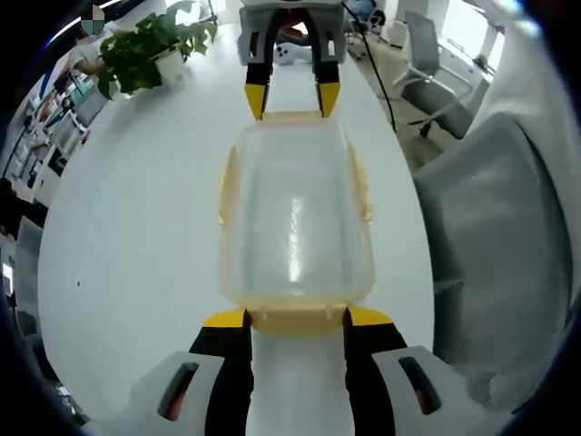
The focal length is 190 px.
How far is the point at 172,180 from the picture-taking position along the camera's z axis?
24.0 centimetres

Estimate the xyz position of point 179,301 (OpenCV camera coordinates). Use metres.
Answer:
(-0.133, 0.094, 0.177)

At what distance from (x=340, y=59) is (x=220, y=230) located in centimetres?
22.1

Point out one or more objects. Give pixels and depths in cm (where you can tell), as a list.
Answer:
- grey mesh chair (499, 254)
- potted plant (151, 50)
- white table (135, 254): 19.7 cm
- clear plastic food container (296, 218)

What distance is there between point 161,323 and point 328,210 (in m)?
0.243

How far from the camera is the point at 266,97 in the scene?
16.4 cm

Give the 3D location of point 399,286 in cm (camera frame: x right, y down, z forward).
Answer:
(11.4, 7.4, 18.0)

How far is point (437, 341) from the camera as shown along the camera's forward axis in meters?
0.162

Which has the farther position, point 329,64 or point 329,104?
point 329,104

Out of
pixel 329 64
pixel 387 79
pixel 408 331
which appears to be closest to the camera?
pixel 329 64

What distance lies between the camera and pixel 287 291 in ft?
0.578

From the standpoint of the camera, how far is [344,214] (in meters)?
0.205

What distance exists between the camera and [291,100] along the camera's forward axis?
0.987ft

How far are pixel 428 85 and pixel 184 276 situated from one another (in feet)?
4.127

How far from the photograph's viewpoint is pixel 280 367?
5.96 inches

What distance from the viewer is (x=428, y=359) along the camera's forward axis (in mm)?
45

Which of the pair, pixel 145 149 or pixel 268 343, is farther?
pixel 145 149
